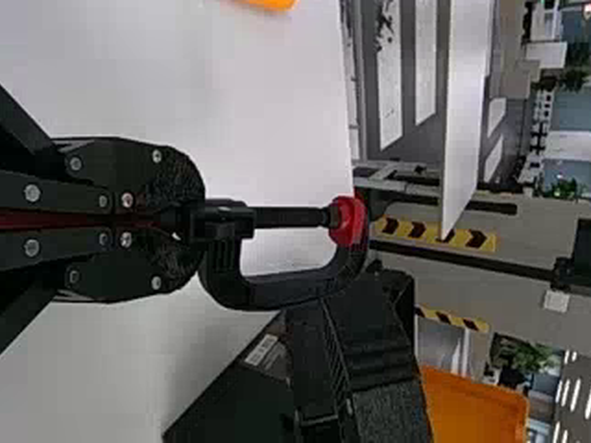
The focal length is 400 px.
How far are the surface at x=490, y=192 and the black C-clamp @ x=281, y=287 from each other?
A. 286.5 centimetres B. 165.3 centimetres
A.

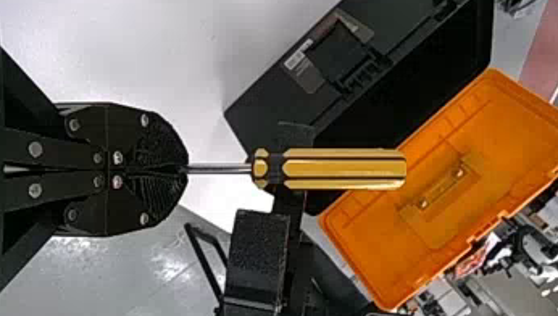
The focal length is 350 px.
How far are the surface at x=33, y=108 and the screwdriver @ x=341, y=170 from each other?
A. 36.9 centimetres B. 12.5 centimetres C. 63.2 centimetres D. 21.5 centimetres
B.

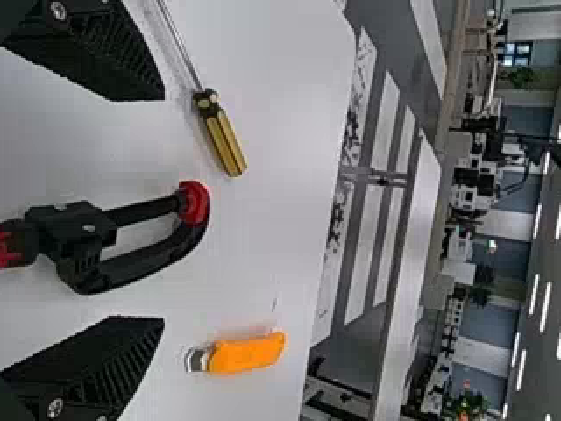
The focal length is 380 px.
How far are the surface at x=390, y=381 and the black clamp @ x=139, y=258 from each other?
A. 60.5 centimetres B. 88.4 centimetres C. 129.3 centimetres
C.

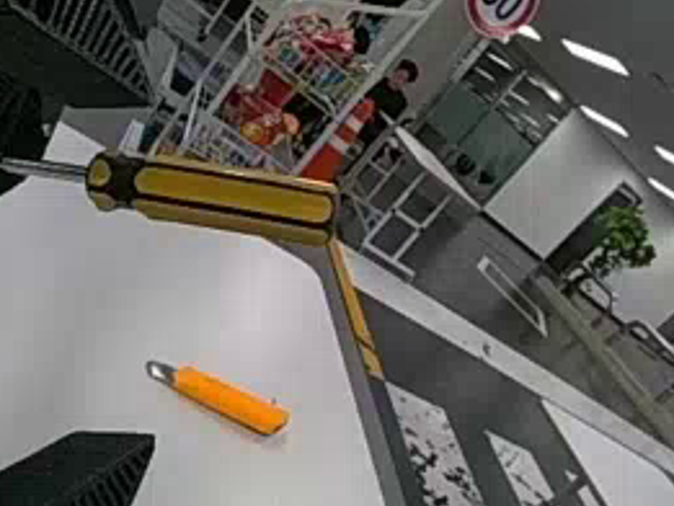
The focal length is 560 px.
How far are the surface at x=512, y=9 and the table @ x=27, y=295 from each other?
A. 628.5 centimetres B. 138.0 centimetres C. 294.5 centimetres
C.

